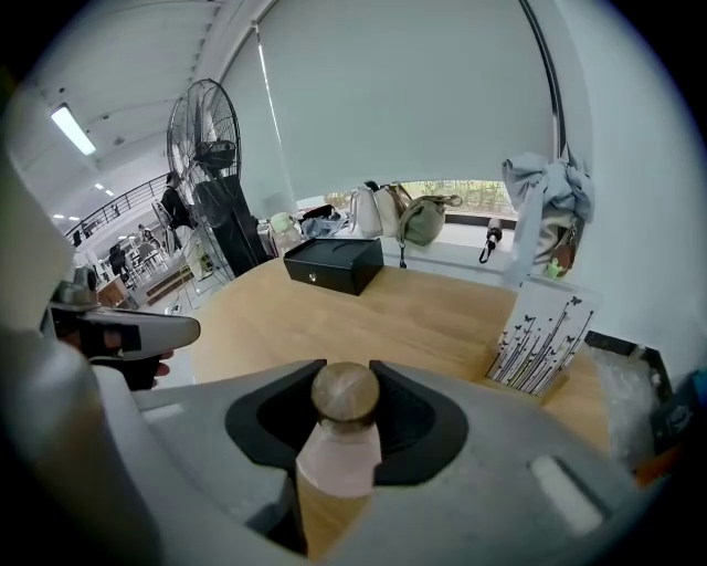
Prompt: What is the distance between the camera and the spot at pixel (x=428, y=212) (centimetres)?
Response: 61.9 cm

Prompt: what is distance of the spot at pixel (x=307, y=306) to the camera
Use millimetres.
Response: 366 mm

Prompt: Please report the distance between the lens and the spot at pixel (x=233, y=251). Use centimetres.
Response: 135.6 cm

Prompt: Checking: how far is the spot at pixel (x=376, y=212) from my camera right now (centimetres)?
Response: 77.0 cm

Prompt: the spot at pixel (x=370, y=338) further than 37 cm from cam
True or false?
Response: false

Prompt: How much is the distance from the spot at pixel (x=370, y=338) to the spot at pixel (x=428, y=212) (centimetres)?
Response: 58.5 cm

